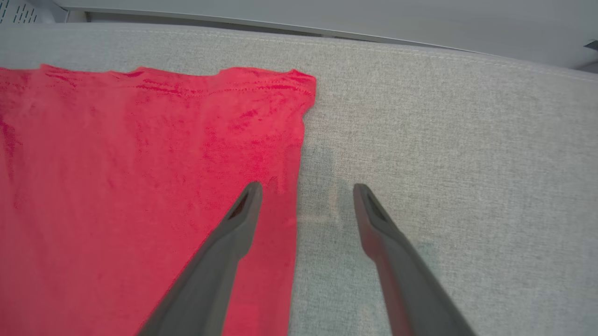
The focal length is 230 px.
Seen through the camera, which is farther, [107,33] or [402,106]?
[107,33]

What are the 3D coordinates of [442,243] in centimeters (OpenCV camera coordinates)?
(10.6, 5.6, 16.6)

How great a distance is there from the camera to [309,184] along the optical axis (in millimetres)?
174

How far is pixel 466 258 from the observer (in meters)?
0.165

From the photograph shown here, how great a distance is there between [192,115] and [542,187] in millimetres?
280

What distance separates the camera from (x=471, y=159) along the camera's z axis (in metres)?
0.172

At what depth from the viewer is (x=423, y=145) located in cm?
17.4

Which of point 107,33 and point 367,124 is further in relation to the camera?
point 107,33

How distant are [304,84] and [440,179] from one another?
0.127 meters

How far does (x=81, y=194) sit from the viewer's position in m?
0.178

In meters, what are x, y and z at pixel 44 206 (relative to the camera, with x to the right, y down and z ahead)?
(-0.208, 0.033, 0.177)

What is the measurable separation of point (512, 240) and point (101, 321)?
1.017ft

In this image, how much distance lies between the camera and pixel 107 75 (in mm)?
192

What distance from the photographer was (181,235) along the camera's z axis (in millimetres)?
172

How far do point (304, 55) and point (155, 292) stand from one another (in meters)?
0.220

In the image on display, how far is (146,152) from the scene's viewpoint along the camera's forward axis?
18.1 centimetres
